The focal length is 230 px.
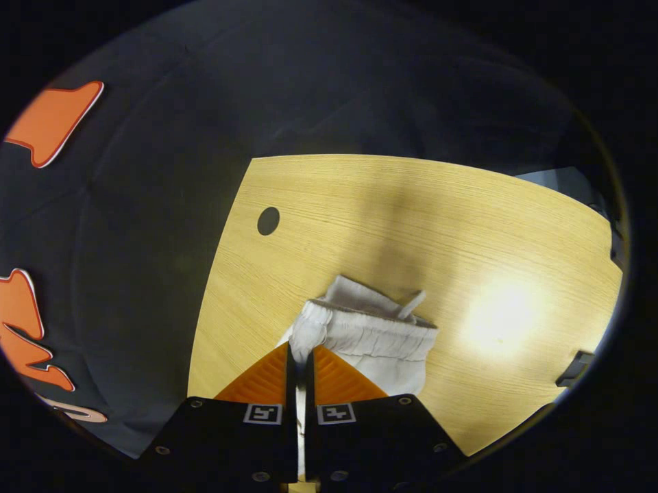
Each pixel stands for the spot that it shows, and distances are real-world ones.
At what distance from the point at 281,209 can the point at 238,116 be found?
0.229 metres

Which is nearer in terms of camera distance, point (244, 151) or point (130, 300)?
point (130, 300)

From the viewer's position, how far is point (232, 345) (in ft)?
1.124

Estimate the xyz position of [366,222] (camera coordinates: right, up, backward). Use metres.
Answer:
(0.047, 0.034, -0.267)

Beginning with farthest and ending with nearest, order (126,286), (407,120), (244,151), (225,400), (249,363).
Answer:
(407,120) → (244,151) → (249,363) → (126,286) → (225,400)

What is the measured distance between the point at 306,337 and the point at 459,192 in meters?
0.233

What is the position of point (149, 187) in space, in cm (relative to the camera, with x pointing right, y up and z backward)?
(-25.8, 10.3, -22.9)

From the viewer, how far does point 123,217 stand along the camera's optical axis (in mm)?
205

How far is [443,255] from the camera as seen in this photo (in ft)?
0.705

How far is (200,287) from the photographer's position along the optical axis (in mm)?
399

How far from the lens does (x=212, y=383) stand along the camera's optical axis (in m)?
0.360

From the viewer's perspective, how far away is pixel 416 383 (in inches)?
6.76

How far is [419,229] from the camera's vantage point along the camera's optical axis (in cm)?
23.3

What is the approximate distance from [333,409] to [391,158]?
0.299 m

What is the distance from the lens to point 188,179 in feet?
0.956

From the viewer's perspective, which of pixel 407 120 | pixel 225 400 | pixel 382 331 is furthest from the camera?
pixel 407 120

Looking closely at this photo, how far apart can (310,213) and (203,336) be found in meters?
0.395

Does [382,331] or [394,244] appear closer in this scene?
[382,331]

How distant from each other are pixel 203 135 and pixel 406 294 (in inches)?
15.81

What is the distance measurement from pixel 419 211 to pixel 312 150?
35.0 cm

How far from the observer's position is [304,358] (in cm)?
12.1

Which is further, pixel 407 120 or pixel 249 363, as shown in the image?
pixel 407 120

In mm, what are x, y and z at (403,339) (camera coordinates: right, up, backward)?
(72, -96, -179)
